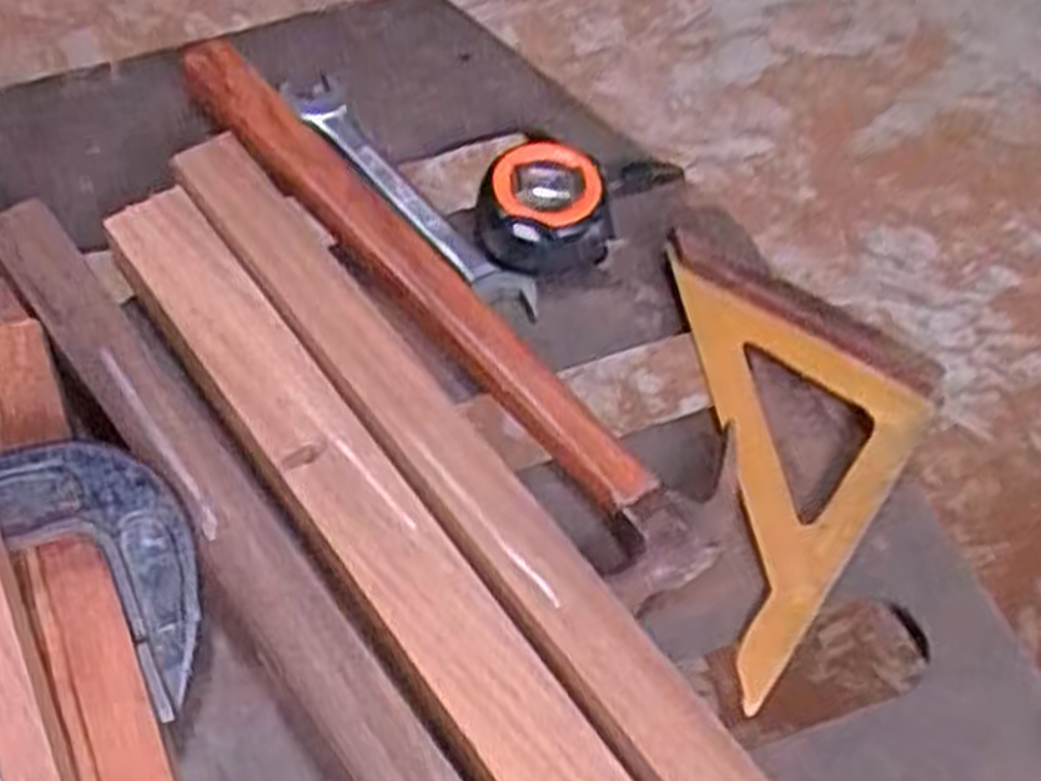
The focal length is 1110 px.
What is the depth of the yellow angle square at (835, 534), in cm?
48.8
